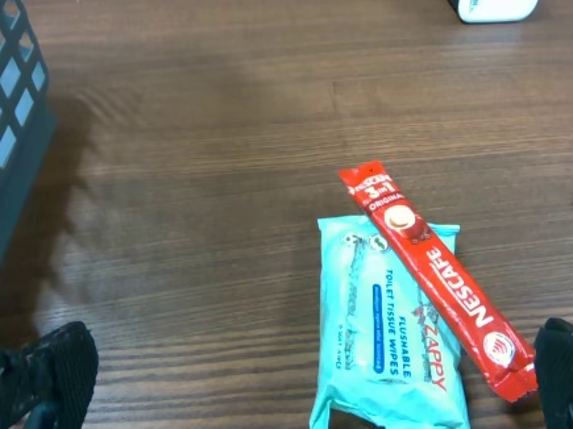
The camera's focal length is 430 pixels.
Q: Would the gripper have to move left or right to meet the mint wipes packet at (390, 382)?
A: Right
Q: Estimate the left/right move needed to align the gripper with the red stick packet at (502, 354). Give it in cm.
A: Right by 8.7 centimeters
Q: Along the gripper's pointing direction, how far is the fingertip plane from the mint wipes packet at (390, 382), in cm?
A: Approximately 6.2 centimeters
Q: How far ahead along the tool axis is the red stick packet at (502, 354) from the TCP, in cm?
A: Approximately 7.4 centimeters
